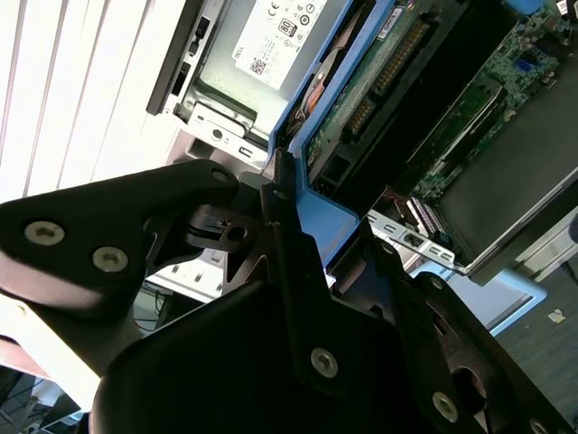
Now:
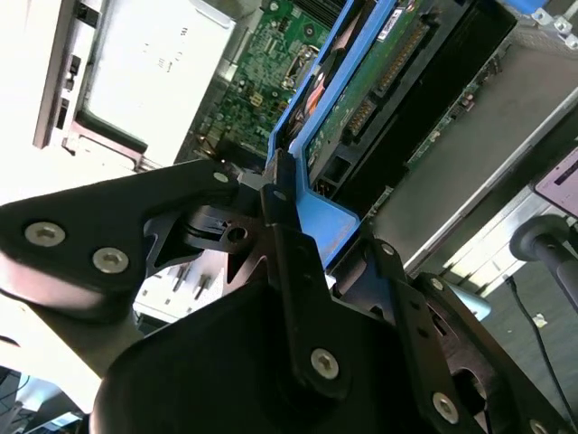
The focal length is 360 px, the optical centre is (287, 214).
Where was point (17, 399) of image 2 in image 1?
[33, 394]
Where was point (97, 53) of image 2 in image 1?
[224, 16]
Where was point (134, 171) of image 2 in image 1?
[244, 139]
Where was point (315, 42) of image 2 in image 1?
hidden
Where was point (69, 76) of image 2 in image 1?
[195, 39]
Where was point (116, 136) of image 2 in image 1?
[228, 103]
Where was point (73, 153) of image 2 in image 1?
[185, 120]
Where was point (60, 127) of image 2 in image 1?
[175, 93]
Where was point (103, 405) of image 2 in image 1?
on the gripper
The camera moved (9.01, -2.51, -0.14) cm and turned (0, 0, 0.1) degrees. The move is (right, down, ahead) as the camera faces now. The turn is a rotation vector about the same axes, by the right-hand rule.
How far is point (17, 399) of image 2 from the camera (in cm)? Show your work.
In image 1: (33, 394)
Lens distortion: small
Without the rotation = (33, 394) rotated by (0, 0, -0.1) degrees = (33, 394)
Shift in x = 33 - 17 = 16 px
Pixels from centre = 33 - 287 = -254 px
Depth = (focal length × move right - pixels from centre × move ahead) / shift = (360 × 9.01 - (-254) × (-0.14)) / 16 = (3243.6 - 35.56) / 16 = 3208.04 / 16 = 200.5 cm
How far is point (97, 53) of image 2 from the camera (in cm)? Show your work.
In image 1: (224, 16)
Lens distortion: small
Without the rotation = (224, 16) rotated by (0, 0, -0.1) degrees = (224, 16)
Shift in x = 224 - 97 = 127 px
Pixels from centre = 224 - 287 = -63 px
Depth = (focal length × move right - pixels from centre × move ahead) / shift = (360 × 9.01 - (-63) × (-0.14)) / 127 = (3243.6 - 8.82) / 127 = 3234.78 / 127 = 25.5 cm
